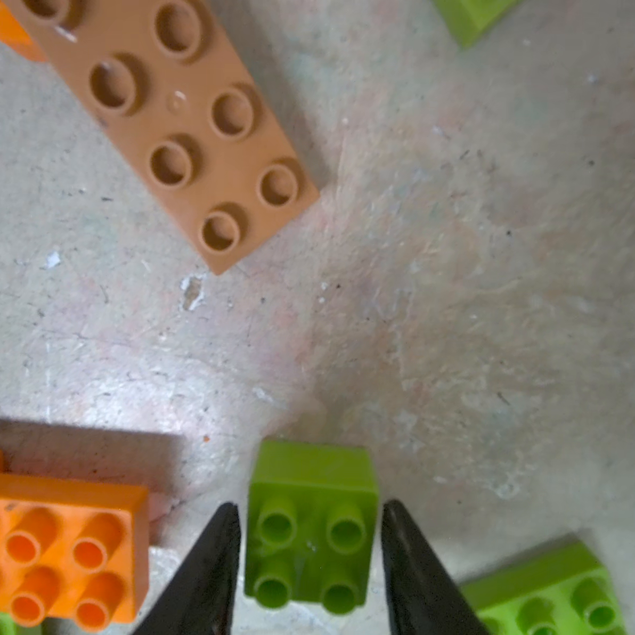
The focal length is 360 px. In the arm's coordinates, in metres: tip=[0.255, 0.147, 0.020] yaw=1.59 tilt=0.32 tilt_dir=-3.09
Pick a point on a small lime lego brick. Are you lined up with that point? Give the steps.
Small lime lego brick: at (310, 553)
Going straight down, the gripper lands at: (309, 523)
Offset right in the picture ≈ 0.000 m
Offset up in the picture ≈ -0.002 m
Picture right, in the arm's axes = (cos(yaw), sin(yaw)) = (cos(1.59), sin(1.59)) = (-0.019, 1.000)
Picture up, in the arm's axes = (-sin(yaw), cos(yaw)) = (-1.000, -0.019)
Move = offset right × picture right + offset up × picture up = 0.000 × (-0.019, 1.000) + (-0.002) × (-1.000, -0.019) = (0.002, 0.000) m
Goal = tip + move = (0.255, 0.147) + (0.002, 0.000) = (0.257, 0.147) m
Length of the move = √(0.002² + 0.000²) = 0.002 m
Lined up (within 0.02 m)? 0.002 < 0.02, so yes
